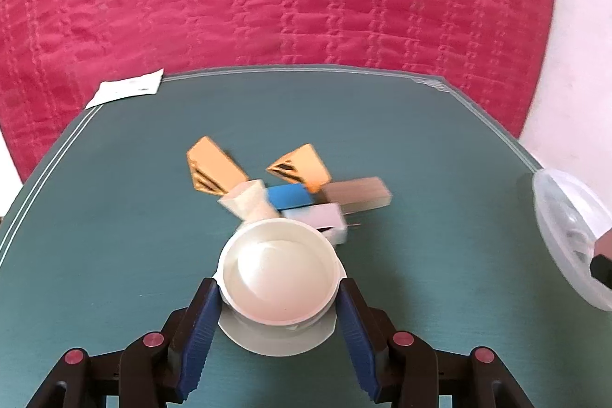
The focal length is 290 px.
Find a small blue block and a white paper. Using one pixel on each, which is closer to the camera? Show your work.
Small blue block: pixel (282, 196), depth: about 21.6 cm
White paper: pixel (141, 85), depth: about 46.0 cm
Depths: 21.6 < 46.0
Closer: small blue block
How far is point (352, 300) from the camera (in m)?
0.100
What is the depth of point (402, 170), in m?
0.291
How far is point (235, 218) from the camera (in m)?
0.238
